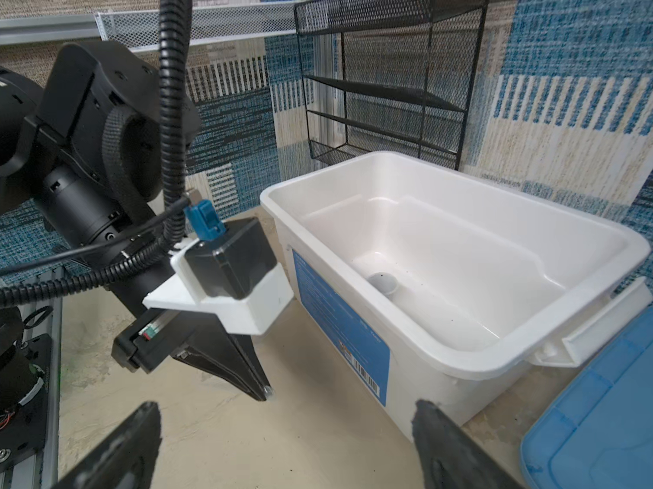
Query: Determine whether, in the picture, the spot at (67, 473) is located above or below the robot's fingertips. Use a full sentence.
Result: In the picture, the spot at (67, 473) is below the robot's fingertips.
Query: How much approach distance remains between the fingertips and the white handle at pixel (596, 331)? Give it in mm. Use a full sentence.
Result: The axial distance from the jaws to the white handle at pixel (596, 331) is 80 millimetres.
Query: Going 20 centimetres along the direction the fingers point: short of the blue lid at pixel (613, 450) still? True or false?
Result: False.
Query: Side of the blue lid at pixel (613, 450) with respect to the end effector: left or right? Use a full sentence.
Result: Compared with the jaws, the blue lid at pixel (613, 450) is off to the right.
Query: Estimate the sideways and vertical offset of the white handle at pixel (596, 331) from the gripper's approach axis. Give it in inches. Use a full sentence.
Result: Aligning the claw with the white handle at pixel (596, 331) in the end effector's frame takes 7.7 inches right and 1.4 inches down.
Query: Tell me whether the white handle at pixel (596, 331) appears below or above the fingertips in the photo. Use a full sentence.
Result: The white handle at pixel (596, 331) appears above the fingertips in the photo.
